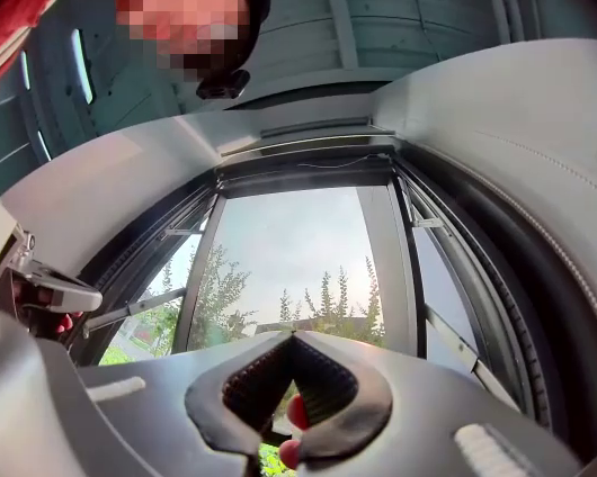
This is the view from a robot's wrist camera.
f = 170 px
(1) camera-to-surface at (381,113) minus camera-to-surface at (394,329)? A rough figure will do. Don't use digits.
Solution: Sixteen inches
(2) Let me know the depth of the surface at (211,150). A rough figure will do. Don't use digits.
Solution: Twenty-six inches
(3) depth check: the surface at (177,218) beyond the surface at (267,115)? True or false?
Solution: False
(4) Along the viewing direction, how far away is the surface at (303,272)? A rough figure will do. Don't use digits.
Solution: Nineteen inches
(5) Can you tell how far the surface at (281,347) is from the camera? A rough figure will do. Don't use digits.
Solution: Three inches
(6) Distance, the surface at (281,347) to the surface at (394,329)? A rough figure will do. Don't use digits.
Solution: Fifteen inches
